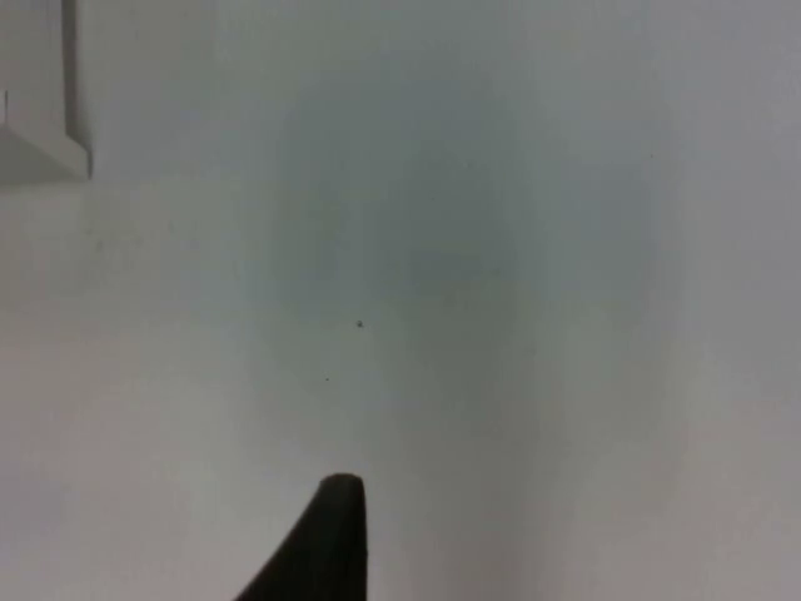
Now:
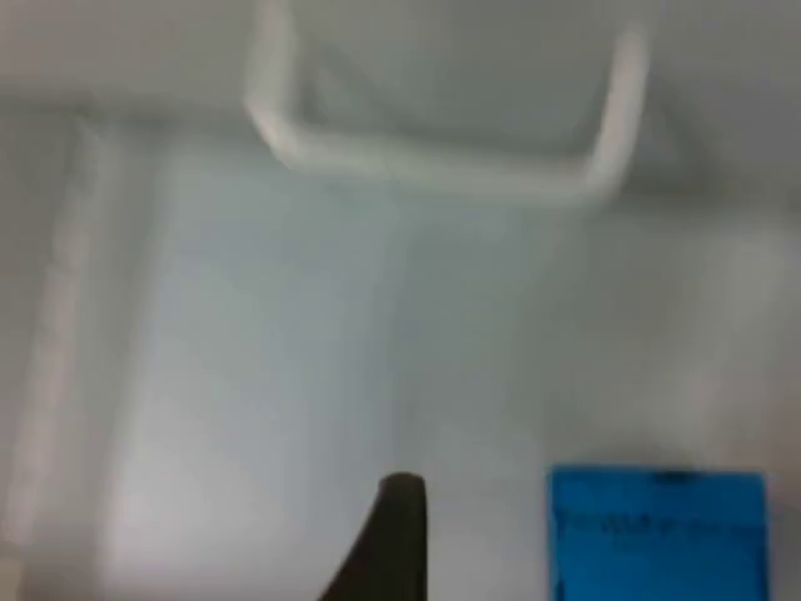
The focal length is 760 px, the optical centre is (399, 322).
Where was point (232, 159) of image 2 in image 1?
out of view
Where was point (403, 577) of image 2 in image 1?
on the gripper
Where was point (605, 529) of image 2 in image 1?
out of view
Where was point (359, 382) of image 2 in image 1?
out of view
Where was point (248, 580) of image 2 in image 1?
out of view
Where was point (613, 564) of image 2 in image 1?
out of view
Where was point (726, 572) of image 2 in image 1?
out of view
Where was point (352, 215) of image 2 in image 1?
out of view
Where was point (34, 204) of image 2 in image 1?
out of view
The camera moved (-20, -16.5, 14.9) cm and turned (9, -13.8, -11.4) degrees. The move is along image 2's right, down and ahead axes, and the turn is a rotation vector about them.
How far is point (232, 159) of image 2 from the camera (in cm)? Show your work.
Match in image 1: out of view, so can't triangulate
Estimated depth: about 26.8 cm
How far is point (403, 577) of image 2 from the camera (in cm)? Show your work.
Match in image 1: it moves with the camera, so can't triangulate
Estimated depth: about 8.7 cm
